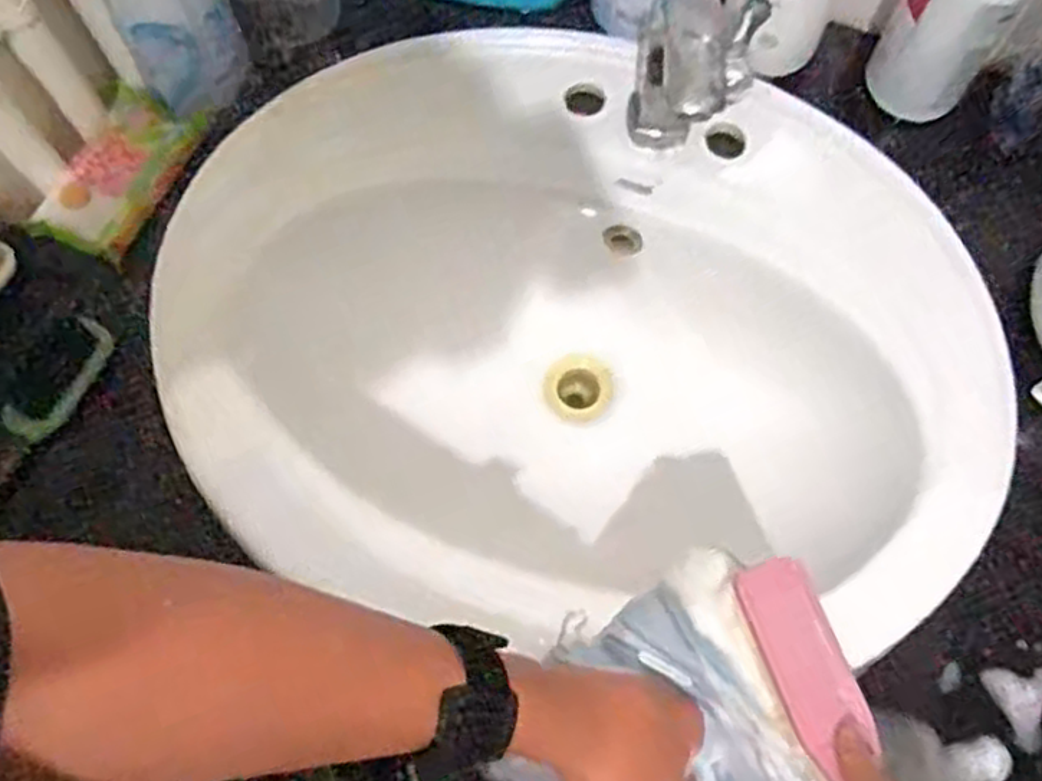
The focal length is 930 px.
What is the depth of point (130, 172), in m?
0.597
